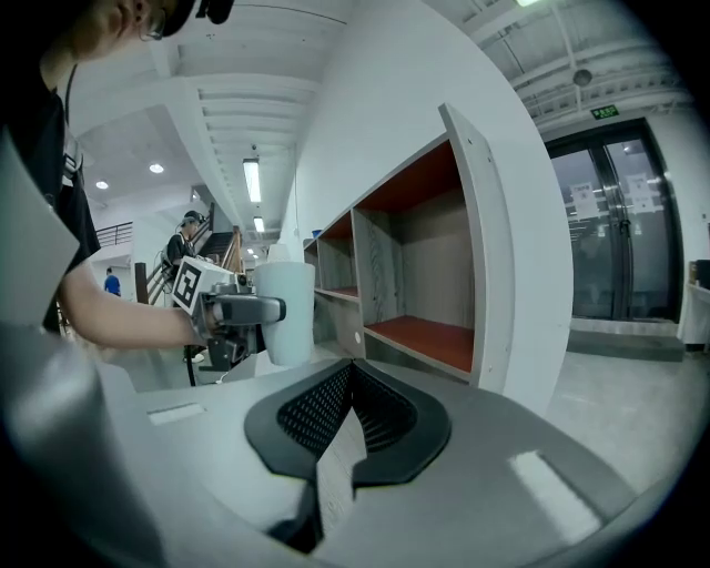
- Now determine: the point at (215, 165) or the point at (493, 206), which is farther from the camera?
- The point at (215, 165) is further away.
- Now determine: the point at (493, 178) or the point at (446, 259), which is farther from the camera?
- The point at (446, 259) is further away.
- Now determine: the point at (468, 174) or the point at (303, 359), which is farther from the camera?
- The point at (303, 359) is further away.
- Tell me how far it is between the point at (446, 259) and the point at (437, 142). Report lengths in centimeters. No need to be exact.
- Roughly 21 centimeters in a straight line.
